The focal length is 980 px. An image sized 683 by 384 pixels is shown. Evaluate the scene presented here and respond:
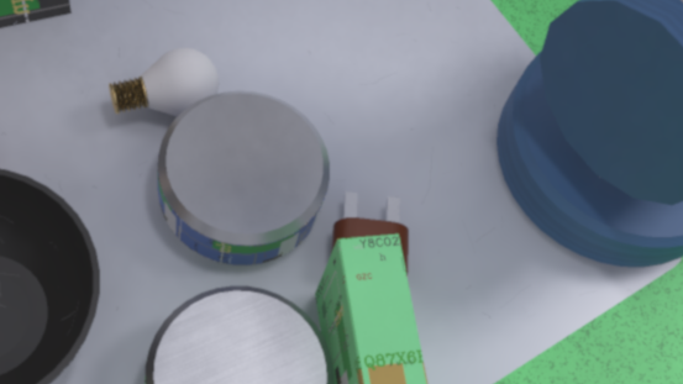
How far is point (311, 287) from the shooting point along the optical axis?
0.491 m

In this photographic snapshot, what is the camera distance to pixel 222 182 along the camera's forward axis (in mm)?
470

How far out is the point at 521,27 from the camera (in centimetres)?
58.4

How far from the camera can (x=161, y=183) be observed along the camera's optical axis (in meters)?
0.468

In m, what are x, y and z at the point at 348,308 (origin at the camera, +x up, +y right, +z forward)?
(-0.049, 0.003, 0.414)

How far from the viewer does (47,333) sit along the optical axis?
1.481 feet

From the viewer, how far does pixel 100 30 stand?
0.536 m

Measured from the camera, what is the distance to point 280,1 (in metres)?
0.564

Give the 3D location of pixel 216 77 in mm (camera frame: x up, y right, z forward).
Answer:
(59, -65, 506)

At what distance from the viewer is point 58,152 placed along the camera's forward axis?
1.642 feet

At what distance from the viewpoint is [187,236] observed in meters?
0.475
